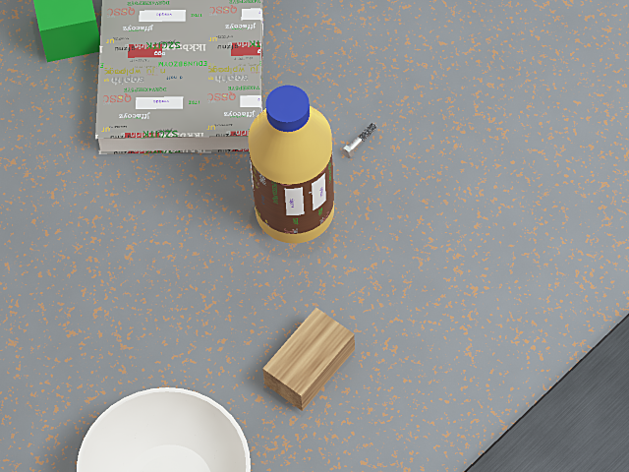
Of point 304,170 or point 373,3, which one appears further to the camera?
point 373,3

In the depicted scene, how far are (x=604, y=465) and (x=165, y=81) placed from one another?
444mm

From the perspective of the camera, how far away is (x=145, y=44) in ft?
5.447

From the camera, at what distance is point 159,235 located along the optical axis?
160.8 centimetres

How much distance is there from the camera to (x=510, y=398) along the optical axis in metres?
1.538

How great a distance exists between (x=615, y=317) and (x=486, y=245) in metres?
0.109

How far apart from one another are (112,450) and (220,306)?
141 mm

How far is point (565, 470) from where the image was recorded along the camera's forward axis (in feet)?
4.916

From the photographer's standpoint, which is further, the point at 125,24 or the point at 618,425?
the point at 125,24

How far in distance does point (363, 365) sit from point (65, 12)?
361 mm

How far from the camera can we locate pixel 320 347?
1.532m

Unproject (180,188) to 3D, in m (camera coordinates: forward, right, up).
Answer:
(1.627, -0.101, 0.036)

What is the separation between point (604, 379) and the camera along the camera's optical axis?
1.531 meters

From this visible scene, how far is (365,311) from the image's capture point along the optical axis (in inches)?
61.98

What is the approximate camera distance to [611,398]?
1.523 metres

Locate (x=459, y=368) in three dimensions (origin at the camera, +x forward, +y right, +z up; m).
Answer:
(1.551, 0.104, -0.095)

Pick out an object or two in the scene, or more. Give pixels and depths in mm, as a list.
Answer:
- bolt (358,141): 1634 mm
